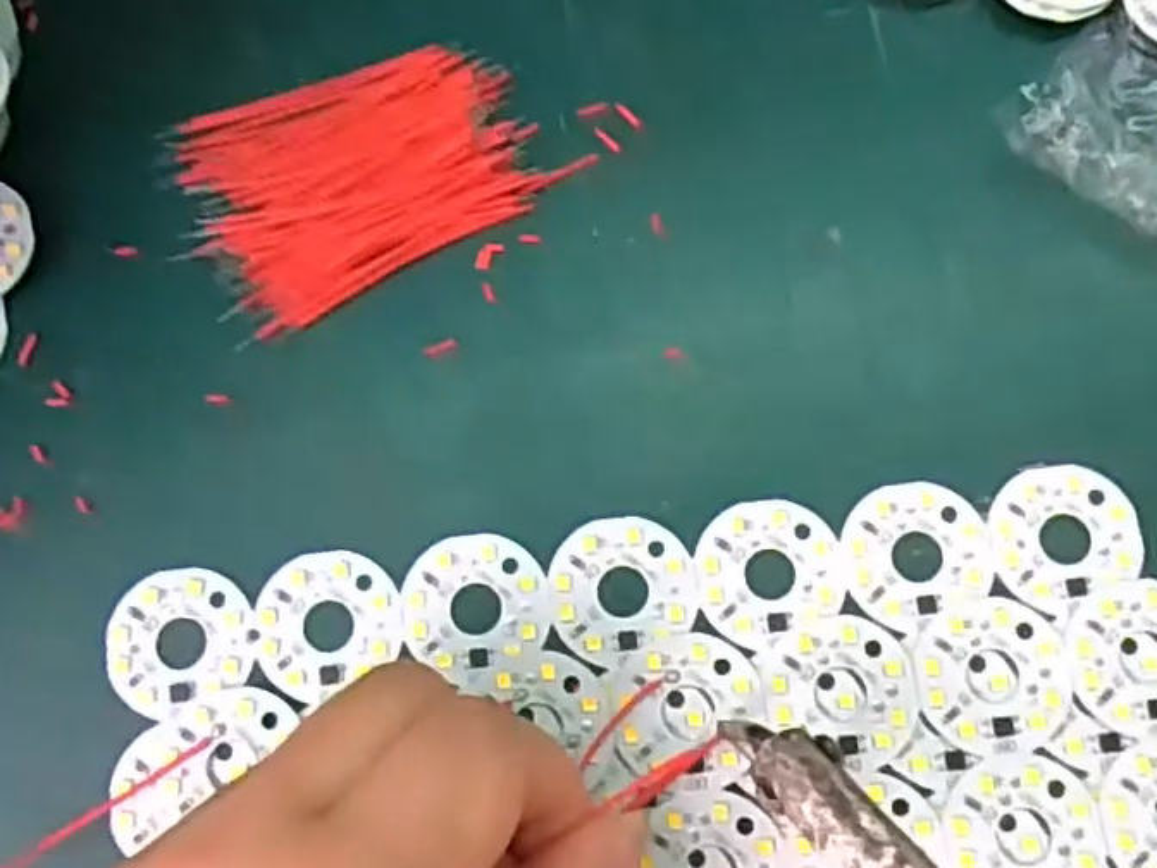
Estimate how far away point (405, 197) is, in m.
0.242
